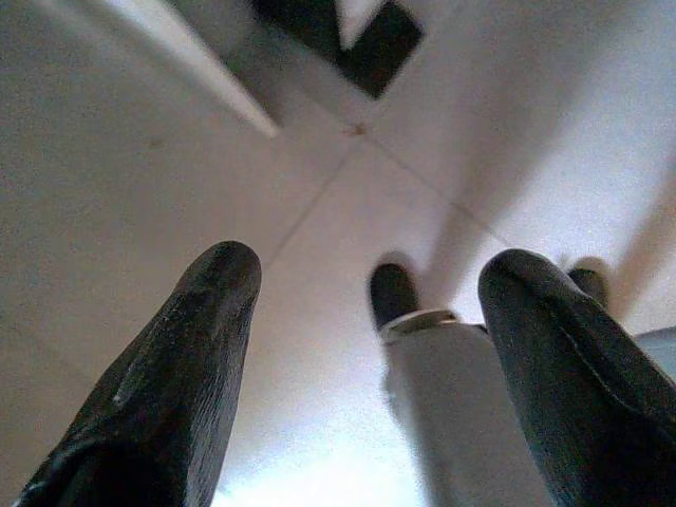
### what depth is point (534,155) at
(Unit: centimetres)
I'd estimate 61.6 centimeters.

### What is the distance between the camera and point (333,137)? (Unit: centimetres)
It's roughly 63.5 centimeters from the lens.

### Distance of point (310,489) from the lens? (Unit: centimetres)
Estimated at 65.4 centimeters.

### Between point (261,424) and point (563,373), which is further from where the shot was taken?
The more distant is point (261,424).

